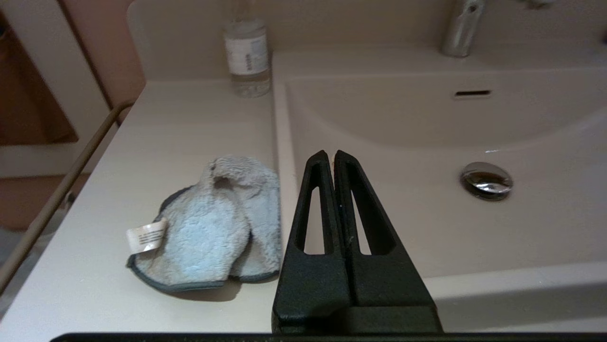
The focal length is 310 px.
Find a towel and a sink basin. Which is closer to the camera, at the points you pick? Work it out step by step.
Towel: pixel (220, 213), depth ≈ 25.3 cm
Sink basin: pixel (424, 112), depth ≈ 47.4 cm
Depths: 25.3 < 47.4
Answer: towel
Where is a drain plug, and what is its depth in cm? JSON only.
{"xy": [485, 179], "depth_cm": 43.1}
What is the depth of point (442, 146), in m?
0.492
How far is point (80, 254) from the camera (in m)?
0.293
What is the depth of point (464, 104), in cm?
47.4
